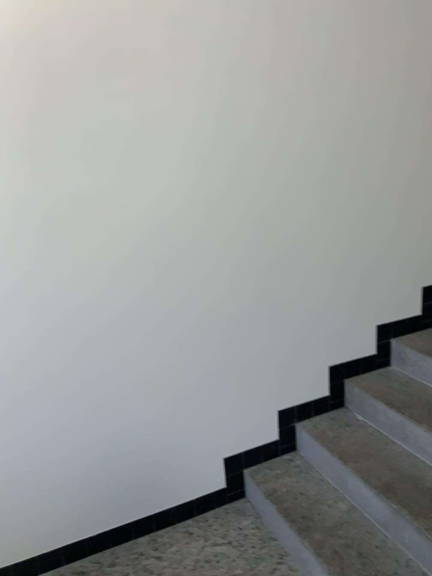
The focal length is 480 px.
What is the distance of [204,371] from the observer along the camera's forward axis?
6.86ft

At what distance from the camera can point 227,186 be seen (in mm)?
1947

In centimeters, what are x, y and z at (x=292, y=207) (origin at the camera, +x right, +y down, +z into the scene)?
(34, -33, 210)

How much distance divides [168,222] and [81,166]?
0.39m

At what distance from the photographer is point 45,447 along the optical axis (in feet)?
6.11

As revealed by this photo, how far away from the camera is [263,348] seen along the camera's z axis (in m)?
2.19

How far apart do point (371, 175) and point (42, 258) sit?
1.51 meters

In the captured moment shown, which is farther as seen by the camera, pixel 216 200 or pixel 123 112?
pixel 216 200

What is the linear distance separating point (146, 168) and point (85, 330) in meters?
0.66

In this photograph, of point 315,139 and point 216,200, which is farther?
point 315,139

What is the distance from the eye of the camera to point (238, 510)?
221 centimetres

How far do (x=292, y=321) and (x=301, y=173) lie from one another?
0.67 meters

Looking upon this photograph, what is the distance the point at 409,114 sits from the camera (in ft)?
7.41

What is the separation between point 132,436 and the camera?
6.59 feet

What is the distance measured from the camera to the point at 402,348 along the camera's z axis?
2.43 meters

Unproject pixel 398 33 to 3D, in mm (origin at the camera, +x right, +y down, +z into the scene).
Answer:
(815, -1102, 2129)

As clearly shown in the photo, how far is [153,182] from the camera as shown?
71.5 inches

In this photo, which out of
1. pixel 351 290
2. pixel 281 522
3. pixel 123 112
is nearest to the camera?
pixel 123 112

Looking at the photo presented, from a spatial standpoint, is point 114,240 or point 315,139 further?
point 315,139

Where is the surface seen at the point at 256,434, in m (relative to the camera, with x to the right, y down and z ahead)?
(0.20, 0.73, 2.28)

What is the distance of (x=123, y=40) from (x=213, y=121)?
0.43 metres

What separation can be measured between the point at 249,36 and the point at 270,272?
3.13 feet

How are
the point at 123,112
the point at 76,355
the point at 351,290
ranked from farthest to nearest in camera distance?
the point at 351,290, the point at 76,355, the point at 123,112
